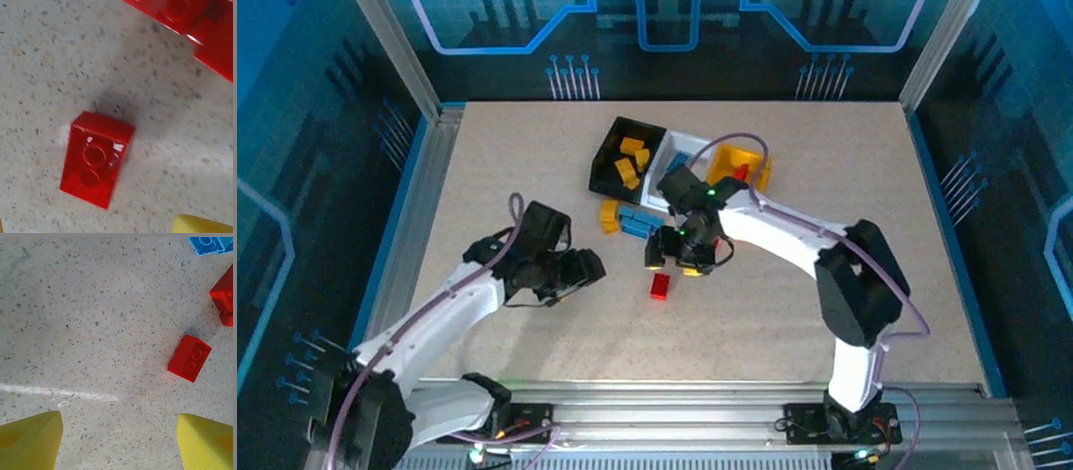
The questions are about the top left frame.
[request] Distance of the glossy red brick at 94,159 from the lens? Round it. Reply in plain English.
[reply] The glossy red brick at 94,159 appears at a camera distance of 14 cm.
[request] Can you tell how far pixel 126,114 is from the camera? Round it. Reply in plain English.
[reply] Pixel 126,114 is at a depth of 15 cm.
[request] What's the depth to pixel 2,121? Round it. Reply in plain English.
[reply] Pixel 2,121 lies at roughly 17 cm from the camera.
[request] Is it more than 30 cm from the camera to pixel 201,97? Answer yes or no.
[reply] no
